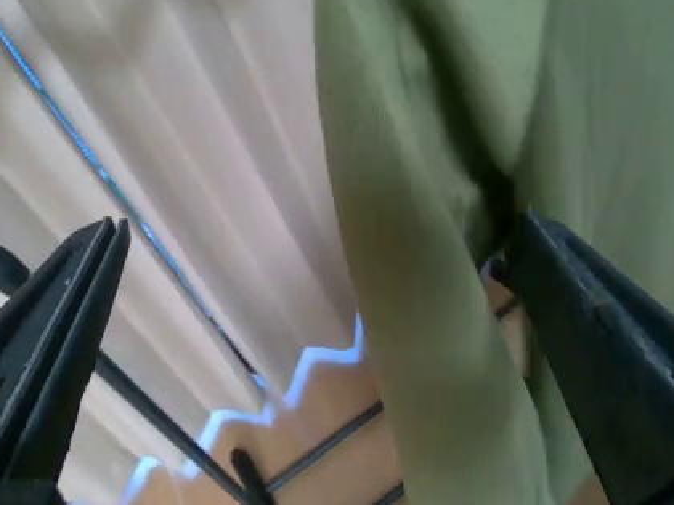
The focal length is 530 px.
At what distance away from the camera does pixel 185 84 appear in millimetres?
725

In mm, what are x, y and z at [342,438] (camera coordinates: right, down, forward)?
(10, 397, 1111)

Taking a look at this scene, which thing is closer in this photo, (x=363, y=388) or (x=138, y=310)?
(x=138, y=310)

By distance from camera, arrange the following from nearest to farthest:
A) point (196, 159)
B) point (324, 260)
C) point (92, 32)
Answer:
point (92, 32), point (196, 159), point (324, 260)

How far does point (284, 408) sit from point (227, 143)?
26.24 inches

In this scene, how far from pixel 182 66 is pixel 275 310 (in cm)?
55.5

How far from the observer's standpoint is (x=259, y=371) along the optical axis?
1108 mm

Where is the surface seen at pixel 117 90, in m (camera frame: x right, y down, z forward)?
(-0.304, -0.226, 0.693)

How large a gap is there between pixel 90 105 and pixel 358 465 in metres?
0.84

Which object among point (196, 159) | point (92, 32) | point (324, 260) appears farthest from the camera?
point (324, 260)

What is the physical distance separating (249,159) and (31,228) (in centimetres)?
35.0

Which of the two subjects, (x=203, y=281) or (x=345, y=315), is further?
(x=345, y=315)

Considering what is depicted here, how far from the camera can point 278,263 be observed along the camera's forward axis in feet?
3.30

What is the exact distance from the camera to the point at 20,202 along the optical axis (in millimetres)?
716

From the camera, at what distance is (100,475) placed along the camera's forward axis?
1.05 metres

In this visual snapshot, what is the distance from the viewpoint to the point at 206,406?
116.5 cm

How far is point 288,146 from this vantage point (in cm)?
88.4

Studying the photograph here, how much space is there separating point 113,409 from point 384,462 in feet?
1.83

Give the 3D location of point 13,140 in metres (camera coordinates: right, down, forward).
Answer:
(-0.430, -0.150, 0.646)

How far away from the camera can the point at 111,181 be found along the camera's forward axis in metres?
0.72

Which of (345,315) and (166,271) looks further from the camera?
(345,315)

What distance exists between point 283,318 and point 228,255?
24.6cm

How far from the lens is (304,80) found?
2.732ft
